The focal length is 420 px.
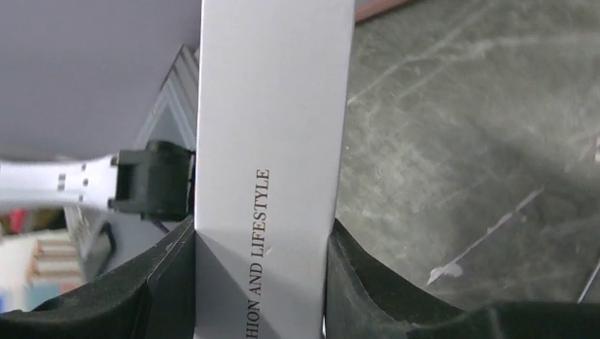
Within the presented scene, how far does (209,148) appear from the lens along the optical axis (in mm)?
120

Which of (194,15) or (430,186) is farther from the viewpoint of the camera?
(194,15)

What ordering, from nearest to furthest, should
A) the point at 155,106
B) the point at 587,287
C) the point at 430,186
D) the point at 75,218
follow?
1. the point at 587,287
2. the point at 430,186
3. the point at 155,106
4. the point at 75,218

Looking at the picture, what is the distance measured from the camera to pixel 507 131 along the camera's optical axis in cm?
32.1

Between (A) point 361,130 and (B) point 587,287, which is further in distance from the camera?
(A) point 361,130

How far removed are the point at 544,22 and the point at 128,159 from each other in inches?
15.40

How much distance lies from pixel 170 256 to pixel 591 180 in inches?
11.17

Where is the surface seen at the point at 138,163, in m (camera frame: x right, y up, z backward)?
(-0.170, 0.006, -0.436)

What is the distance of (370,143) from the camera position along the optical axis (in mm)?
408

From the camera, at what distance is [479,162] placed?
33.2cm

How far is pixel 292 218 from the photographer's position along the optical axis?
0.122m

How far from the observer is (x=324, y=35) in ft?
0.374

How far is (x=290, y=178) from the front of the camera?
0.120m

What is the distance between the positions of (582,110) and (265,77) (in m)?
0.262

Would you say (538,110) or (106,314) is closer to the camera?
(106,314)

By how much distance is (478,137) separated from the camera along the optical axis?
33.6 cm

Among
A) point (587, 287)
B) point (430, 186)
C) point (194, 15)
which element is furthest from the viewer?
point (194, 15)

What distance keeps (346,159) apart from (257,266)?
309 millimetres

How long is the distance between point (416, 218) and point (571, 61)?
0.159 metres

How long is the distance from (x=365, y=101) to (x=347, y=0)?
1.025 ft

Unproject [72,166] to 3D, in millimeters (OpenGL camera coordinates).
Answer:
(-251, 3, -452)

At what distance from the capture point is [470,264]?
0.327 m

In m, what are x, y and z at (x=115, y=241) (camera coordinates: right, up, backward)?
(-0.361, -0.141, -0.804)
